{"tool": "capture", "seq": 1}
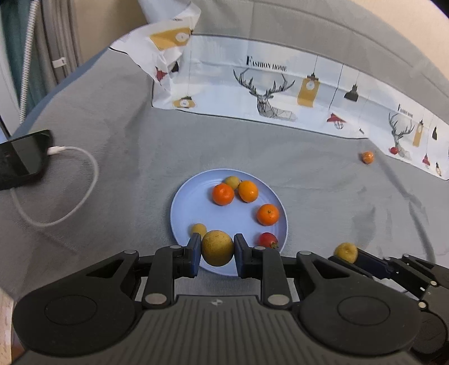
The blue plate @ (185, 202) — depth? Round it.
Its depth is about 14 in.

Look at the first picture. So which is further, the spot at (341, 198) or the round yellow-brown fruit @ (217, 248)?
The farther one is the spot at (341, 198).

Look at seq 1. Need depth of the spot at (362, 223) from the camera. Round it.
Close to 15 in.

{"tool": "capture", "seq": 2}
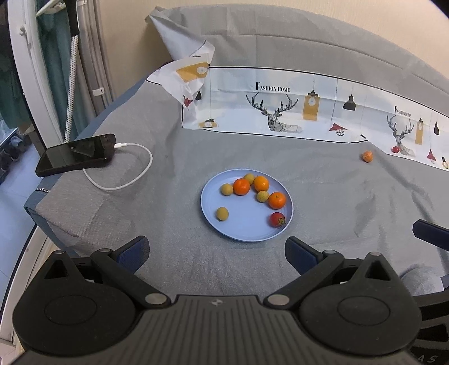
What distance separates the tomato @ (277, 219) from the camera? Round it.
The camera is 16 in from the tomato @ (277, 219).

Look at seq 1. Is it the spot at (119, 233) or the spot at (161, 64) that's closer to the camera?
The spot at (119, 233), by the look of it.

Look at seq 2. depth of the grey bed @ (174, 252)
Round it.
14 in, roughly.

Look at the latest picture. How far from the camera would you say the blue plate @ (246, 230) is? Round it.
16 in from the camera.

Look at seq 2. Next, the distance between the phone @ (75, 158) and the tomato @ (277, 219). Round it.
Approximately 15 in.

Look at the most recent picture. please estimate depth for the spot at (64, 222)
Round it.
The depth is 9 in.

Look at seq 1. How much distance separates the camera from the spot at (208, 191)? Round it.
Roughly 15 in.

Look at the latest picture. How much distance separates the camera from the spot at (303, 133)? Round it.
26 in from the camera.

